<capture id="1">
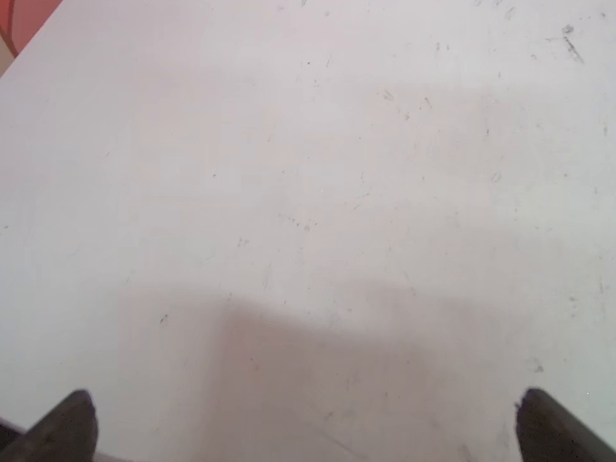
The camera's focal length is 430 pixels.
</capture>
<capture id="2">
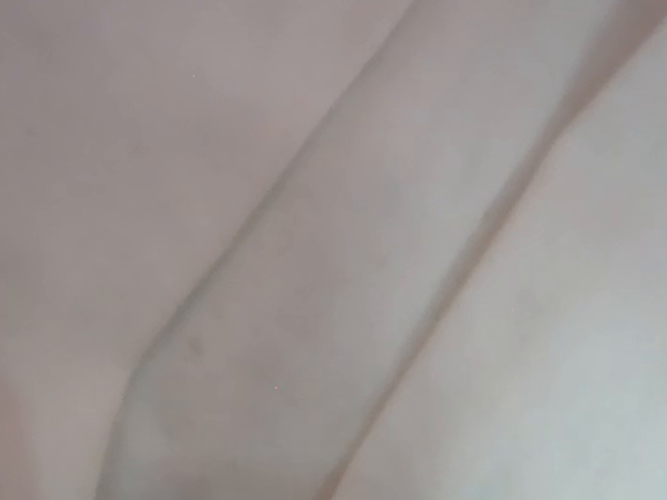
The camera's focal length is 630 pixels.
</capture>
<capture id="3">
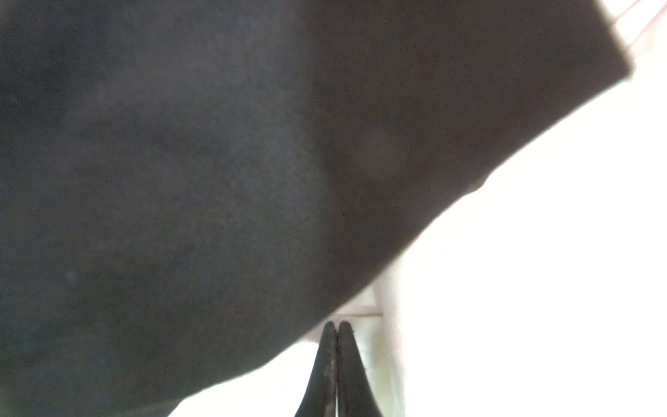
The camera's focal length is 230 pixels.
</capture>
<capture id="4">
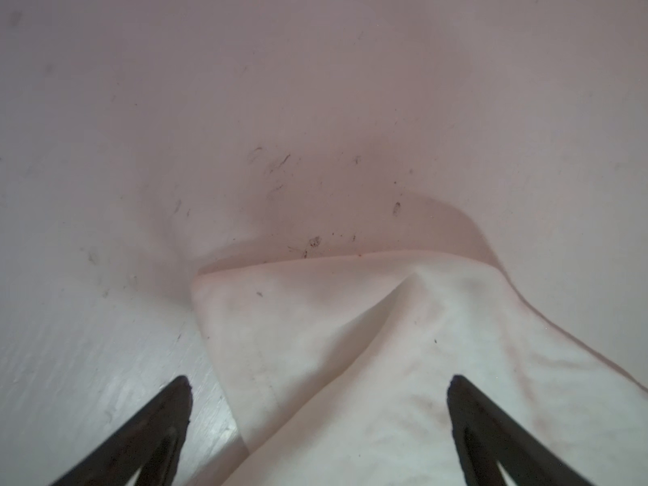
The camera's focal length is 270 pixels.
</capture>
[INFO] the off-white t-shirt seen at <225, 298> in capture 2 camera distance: 8.3 centimetres
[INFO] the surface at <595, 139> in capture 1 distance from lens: 16.9 centimetres
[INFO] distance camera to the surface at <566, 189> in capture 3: 10.4 centimetres
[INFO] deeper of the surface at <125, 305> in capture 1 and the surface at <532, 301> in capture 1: the surface at <125, 305> in capture 1
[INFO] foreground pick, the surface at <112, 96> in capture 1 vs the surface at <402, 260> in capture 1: the surface at <402, 260> in capture 1
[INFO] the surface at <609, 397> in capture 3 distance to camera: 12.5 centimetres
